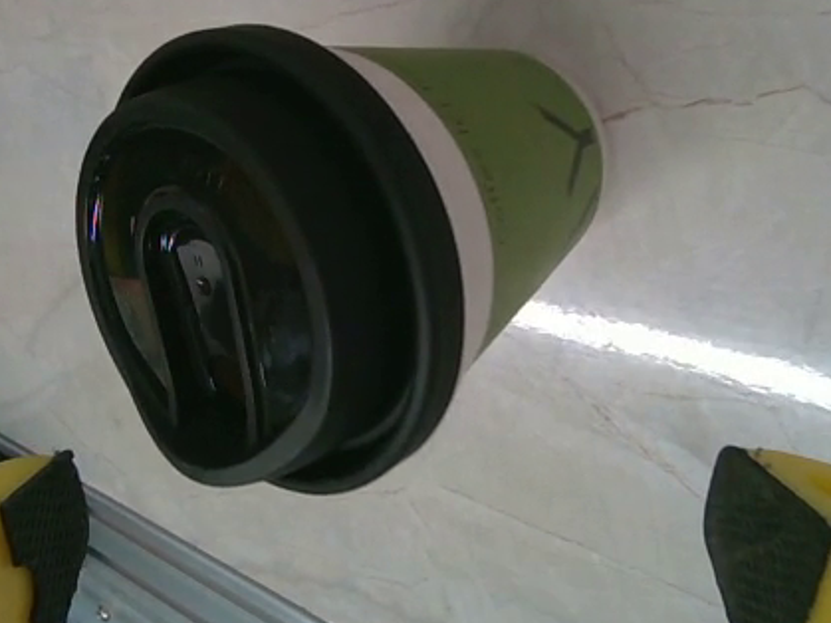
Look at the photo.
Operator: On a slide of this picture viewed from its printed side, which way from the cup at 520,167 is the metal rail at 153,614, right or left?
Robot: left
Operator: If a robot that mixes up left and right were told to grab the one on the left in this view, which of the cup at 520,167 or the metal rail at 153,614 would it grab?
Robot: the cup
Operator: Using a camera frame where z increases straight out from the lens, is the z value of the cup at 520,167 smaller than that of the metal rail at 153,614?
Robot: yes
